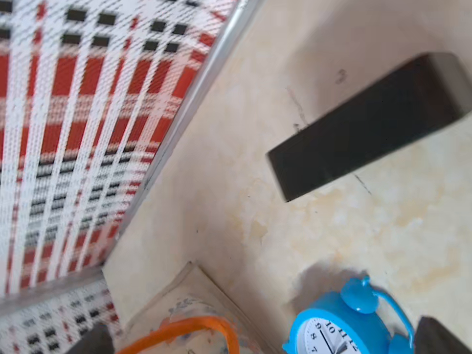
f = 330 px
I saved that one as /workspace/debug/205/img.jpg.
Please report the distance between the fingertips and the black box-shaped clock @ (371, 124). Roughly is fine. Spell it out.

fifteen centimetres

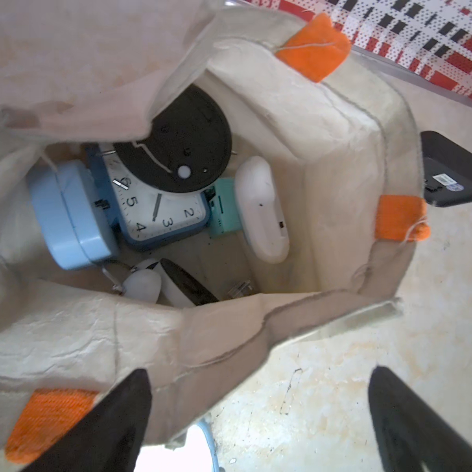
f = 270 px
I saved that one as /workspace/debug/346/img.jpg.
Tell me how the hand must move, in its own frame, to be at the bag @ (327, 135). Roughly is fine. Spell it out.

right six centimetres, up five centimetres, forward nineteen centimetres

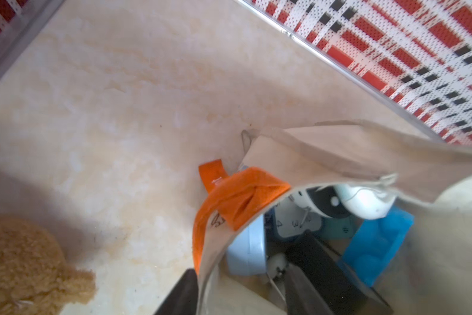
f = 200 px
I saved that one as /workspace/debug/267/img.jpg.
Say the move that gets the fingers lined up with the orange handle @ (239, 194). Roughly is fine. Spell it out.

left zero centimetres, up two centimetres

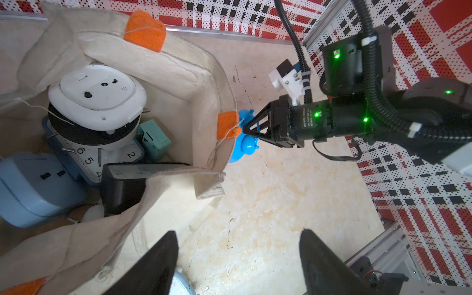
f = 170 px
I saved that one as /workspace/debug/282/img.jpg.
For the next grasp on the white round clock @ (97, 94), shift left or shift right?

left

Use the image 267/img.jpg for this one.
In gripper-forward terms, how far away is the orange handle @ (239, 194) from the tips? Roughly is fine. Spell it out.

four centimetres

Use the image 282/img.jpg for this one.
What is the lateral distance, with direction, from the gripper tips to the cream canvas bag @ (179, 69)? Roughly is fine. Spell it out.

left nine centimetres

